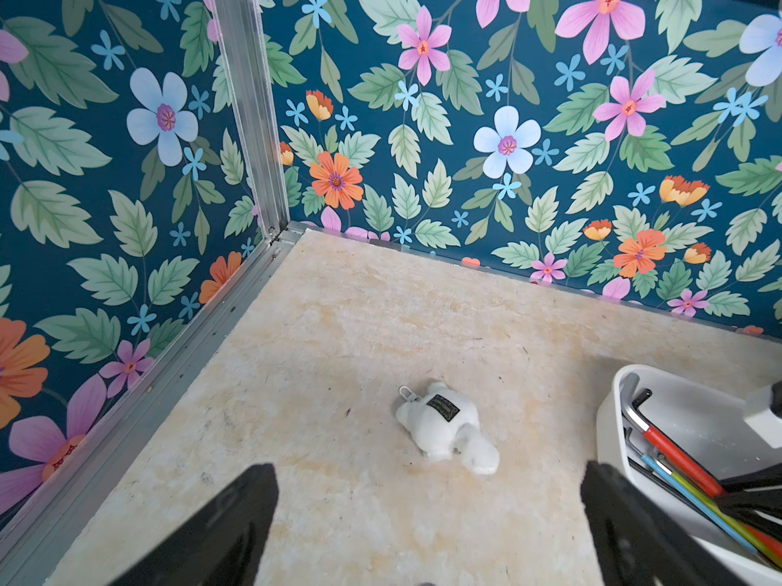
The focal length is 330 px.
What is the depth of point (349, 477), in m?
0.30
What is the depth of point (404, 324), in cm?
43.6
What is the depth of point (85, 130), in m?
0.28
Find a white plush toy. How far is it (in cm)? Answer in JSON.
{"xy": [442, 425], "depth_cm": 30.5}
